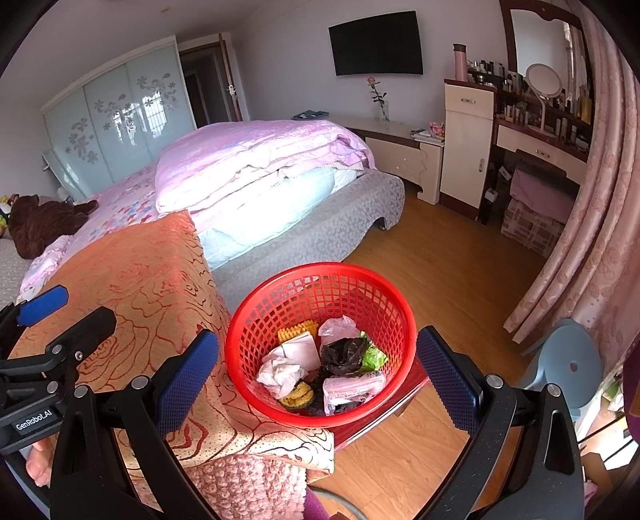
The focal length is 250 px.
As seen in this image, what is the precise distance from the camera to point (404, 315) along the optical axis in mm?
249

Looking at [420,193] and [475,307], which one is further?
[420,193]

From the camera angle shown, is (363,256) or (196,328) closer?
(196,328)

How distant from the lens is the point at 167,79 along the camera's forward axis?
2252 mm

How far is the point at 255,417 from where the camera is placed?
0.204 m

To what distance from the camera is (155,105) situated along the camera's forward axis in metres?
2.385

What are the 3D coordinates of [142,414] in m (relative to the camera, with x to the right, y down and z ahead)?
(-0.051, 0.044, 0.047)

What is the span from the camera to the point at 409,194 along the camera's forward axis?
152.9cm

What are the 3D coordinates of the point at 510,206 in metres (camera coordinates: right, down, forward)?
(1.052, -0.313, 1.018)

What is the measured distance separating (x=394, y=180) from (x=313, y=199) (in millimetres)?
418

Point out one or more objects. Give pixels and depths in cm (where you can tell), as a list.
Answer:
- dressing table (536, 148)
- wooden floor (440, 260): 105.1 cm
- green wrapper (374, 357): 29.2 cm
- pink wrapper (352, 386): 25.0 cm
- bed (260, 172): 80.7 cm
- blue stool (568, 360)

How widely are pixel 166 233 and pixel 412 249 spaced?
1050mm

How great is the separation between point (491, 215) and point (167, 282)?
1.625m

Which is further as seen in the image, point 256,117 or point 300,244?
point 256,117

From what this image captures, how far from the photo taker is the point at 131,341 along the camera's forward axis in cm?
20.3

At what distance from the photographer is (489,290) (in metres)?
0.868

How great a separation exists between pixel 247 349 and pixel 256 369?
0.097 feet

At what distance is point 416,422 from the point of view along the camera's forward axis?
584mm
